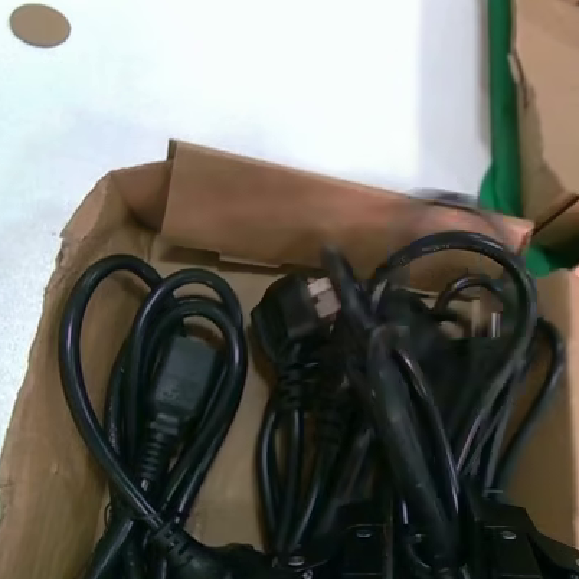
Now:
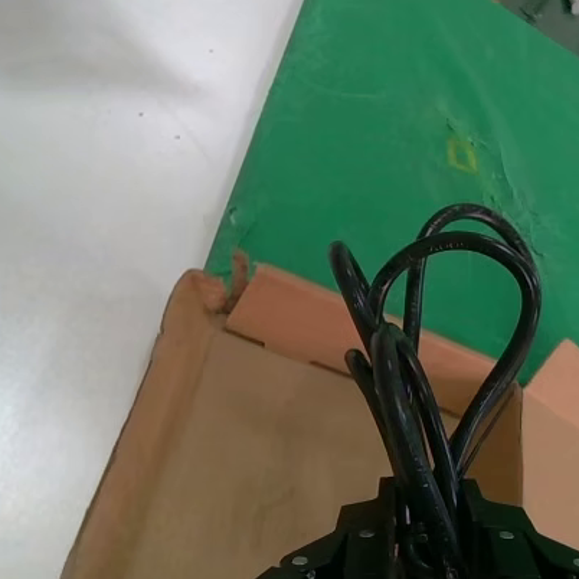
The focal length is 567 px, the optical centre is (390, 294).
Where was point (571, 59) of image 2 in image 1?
out of view
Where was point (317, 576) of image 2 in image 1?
on the gripper
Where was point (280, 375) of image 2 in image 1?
[560, 10]
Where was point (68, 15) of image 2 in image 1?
out of view
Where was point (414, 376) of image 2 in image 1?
on the gripper
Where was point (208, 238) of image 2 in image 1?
out of view
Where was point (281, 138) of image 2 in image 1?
out of view
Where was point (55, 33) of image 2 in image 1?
out of view
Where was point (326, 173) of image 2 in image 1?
out of view
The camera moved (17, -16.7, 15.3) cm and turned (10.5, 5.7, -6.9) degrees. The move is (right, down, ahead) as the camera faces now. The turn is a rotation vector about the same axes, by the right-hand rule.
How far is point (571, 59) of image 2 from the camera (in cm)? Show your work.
Match in image 1: out of view, so can't triangulate
Depth by eye ≈ 70.3 cm
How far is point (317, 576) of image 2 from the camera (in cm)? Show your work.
Match in image 1: it moves with the camera, so can't triangulate
Depth by eye ≈ 10.6 cm
